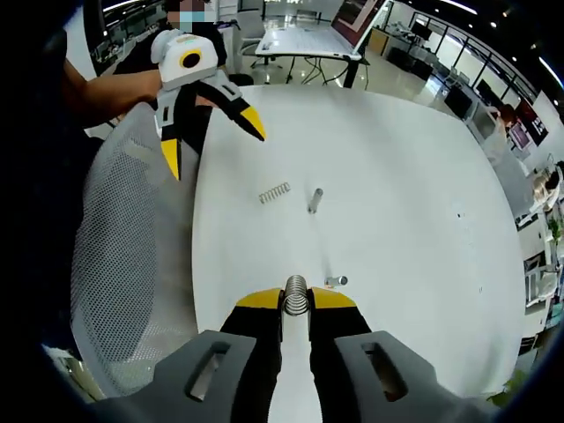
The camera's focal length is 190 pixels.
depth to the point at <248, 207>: 29.9 centimetres
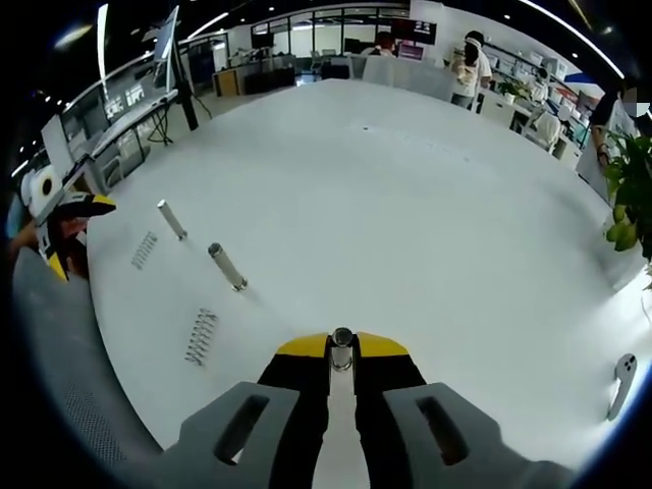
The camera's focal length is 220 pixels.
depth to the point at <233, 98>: 369.0 centimetres
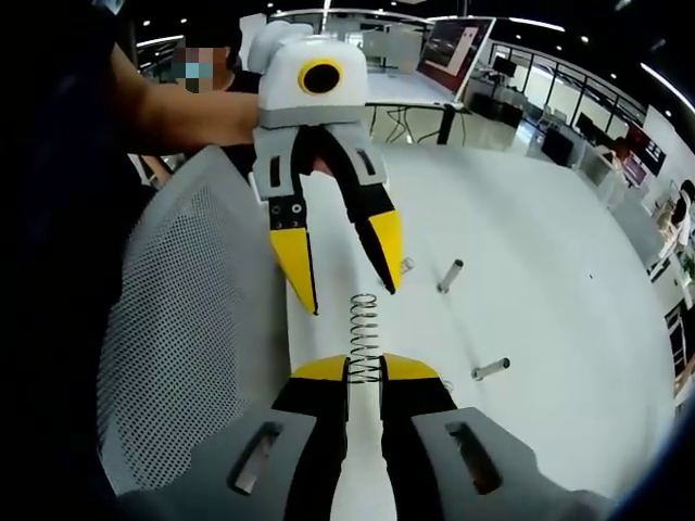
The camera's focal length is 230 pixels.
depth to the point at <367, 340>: 24.4 centimetres
